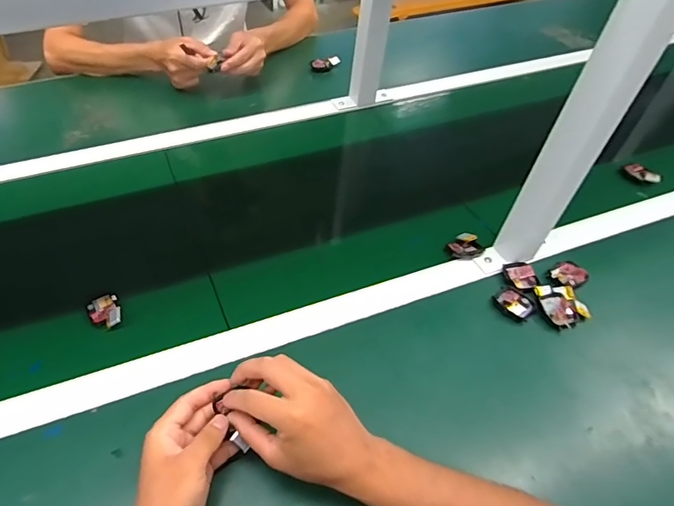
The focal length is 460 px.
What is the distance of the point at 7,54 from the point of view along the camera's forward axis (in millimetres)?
1925

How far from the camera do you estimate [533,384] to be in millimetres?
540

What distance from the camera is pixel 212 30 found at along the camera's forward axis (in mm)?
1025

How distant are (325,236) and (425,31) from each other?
0.638 meters

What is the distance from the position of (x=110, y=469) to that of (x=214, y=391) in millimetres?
147

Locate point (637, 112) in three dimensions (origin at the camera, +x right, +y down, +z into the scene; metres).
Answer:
(0.770, -0.366, 1.326)

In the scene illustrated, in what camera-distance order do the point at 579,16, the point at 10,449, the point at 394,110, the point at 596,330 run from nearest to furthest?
the point at 10,449 → the point at 596,330 → the point at 394,110 → the point at 579,16

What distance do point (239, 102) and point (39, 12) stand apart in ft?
2.205

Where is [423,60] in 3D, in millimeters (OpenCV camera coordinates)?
(242, -553, 1384)

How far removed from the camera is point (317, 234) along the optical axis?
1.242 metres

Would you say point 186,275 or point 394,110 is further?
point 394,110

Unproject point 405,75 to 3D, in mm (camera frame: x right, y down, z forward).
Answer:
(199, -530, 1433)

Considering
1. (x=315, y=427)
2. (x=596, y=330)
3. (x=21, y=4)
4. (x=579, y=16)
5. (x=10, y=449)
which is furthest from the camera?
(x=579, y=16)

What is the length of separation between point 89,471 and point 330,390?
0.868 ft

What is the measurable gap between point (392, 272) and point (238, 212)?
618 millimetres

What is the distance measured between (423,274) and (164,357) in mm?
354

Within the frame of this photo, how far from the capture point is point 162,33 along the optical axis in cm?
98.5

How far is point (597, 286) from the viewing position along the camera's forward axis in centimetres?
63.9

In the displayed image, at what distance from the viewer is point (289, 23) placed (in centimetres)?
101.0

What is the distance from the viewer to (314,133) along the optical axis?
114.4 cm

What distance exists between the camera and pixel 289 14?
1021 millimetres

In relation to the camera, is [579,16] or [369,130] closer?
[369,130]
